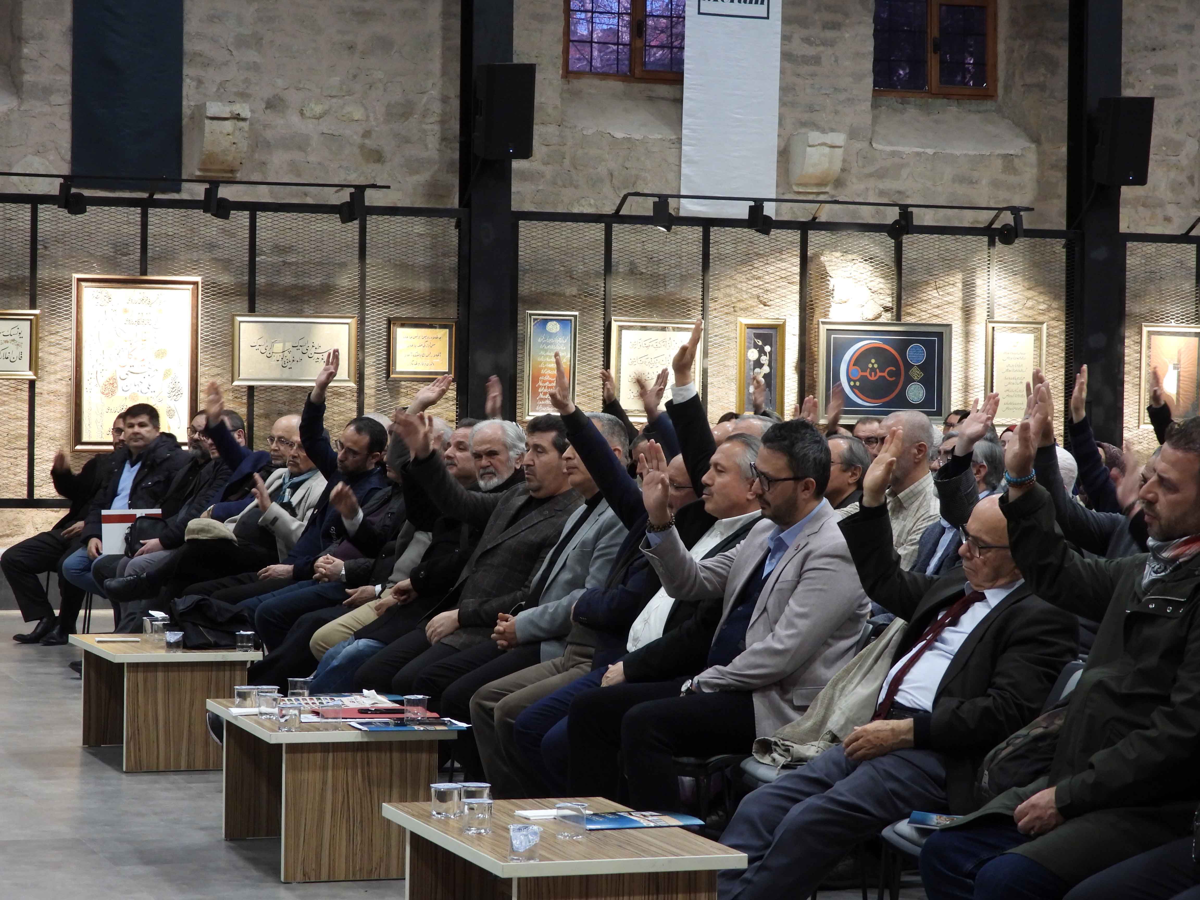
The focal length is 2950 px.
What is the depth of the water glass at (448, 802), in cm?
678.7
